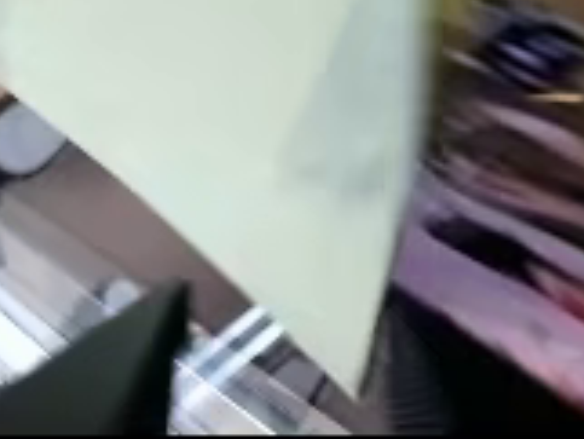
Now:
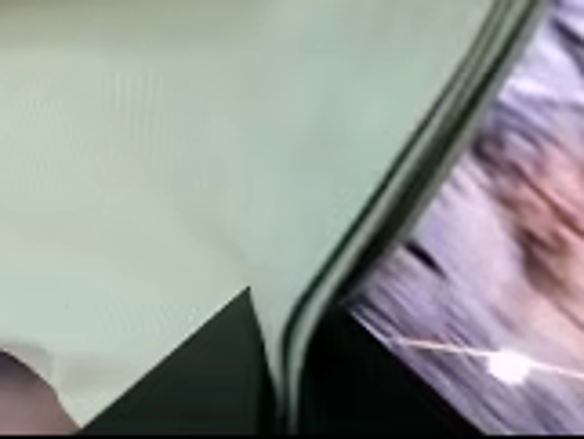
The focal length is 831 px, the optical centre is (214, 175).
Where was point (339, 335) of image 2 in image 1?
on the gripper
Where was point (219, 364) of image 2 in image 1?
on the gripper
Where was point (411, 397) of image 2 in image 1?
on the gripper
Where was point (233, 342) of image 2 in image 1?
on the gripper
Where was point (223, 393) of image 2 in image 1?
on the gripper
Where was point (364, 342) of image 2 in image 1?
on the gripper
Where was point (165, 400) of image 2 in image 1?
on the gripper
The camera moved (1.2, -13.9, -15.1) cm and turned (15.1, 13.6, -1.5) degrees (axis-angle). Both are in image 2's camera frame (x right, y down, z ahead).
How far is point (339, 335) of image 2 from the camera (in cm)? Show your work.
Match in image 1: it moves with the camera, so can't triangulate
Estimated depth ≈ 13.3 cm
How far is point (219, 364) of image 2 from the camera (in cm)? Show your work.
Match in image 1: it moves with the camera, so can't triangulate
Estimated depth ≈ 12.2 cm
